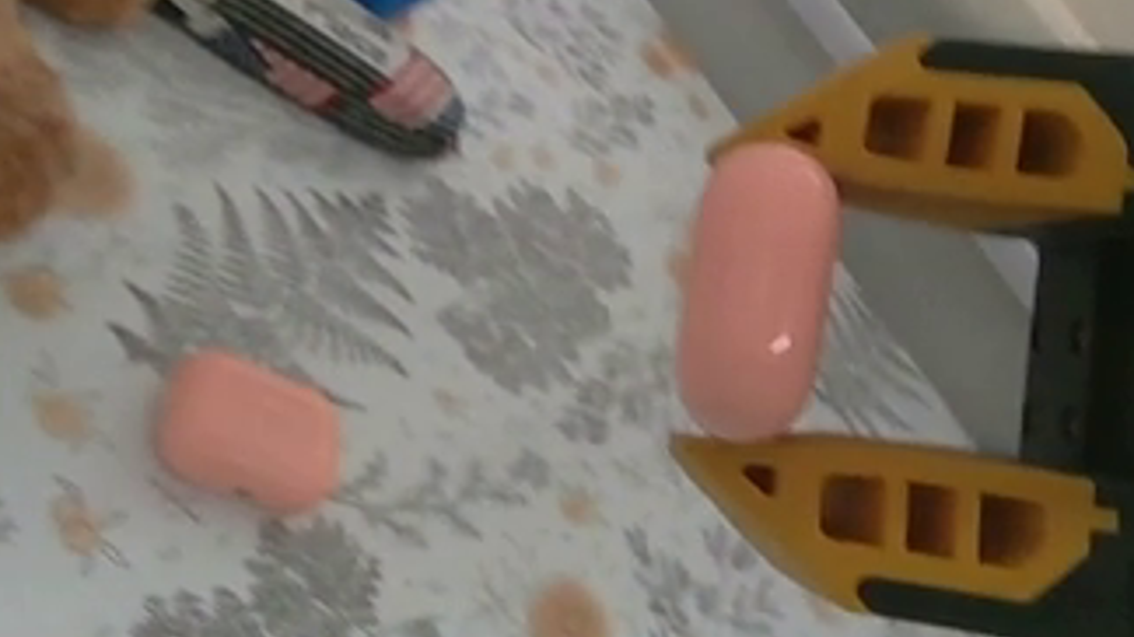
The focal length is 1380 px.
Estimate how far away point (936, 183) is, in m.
0.216
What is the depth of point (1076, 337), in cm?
25.6
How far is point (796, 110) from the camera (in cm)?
22.1
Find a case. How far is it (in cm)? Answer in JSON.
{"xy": [757, 288], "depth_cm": 19.4}
